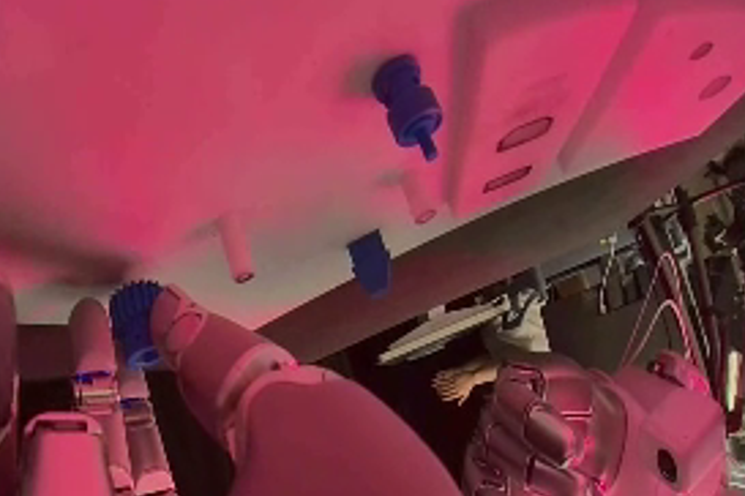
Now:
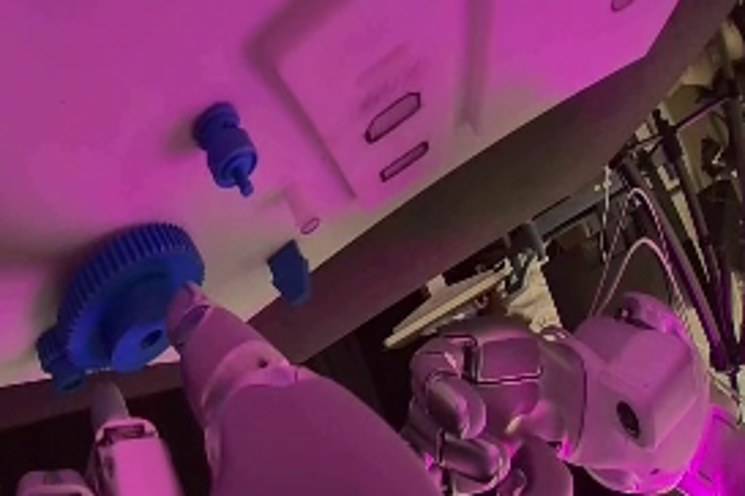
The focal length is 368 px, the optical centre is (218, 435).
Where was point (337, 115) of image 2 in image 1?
[496, 114]
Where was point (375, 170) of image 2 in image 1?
[483, 179]
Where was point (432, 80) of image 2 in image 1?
[565, 112]
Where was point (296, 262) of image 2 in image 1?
[378, 253]
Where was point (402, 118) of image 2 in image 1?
[530, 137]
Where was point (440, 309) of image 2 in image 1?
[437, 333]
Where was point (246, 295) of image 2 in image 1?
[312, 280]
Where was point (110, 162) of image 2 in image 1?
[294, 69]
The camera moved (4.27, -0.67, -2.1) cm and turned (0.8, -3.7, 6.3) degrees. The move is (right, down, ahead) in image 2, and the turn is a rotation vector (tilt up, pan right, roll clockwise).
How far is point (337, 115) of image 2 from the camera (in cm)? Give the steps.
Match in image 1: (496, 114)
Lens distortion: too large to triangulate
Estimated depth: about 9.4 cm
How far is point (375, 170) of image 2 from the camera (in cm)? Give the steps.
Match in image 1: (483, 179)
Lens distortion: too large to triangulate
Estimated depth: about 13.2 cm
